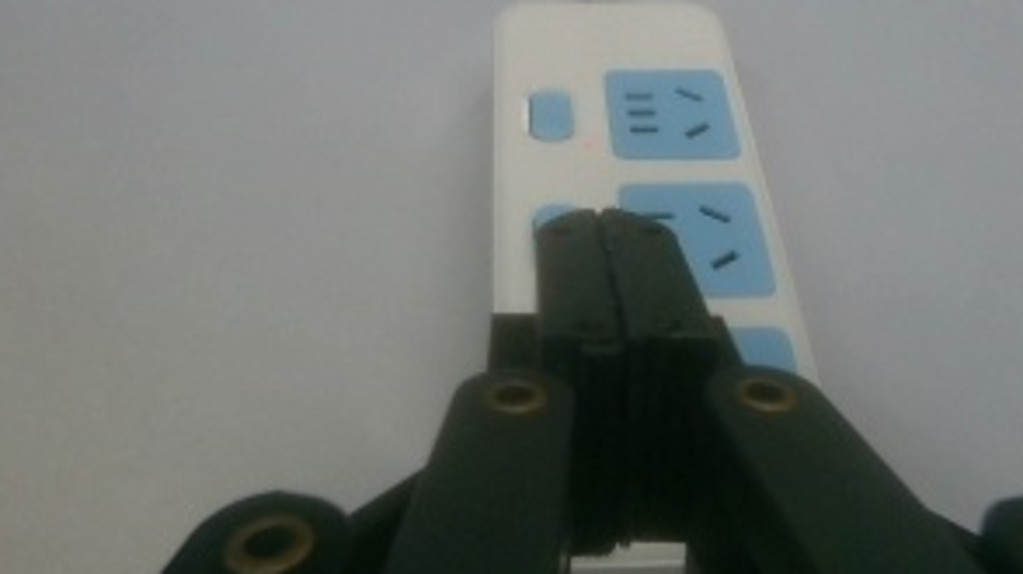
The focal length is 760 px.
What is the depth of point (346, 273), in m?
0.212
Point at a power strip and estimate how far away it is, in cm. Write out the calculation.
Pixel: (621, 116)
Edge pixels: (495, 191), (763, 191)
Apparent span = 763 − 495 = 268 px
Physical span ≈ 6.9 cm
Depth = focal length × physical span ÷ apparent span = 760 × 6.9 ÷ 268 = 19.6 cm
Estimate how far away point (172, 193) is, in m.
0.227
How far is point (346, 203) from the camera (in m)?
0.226
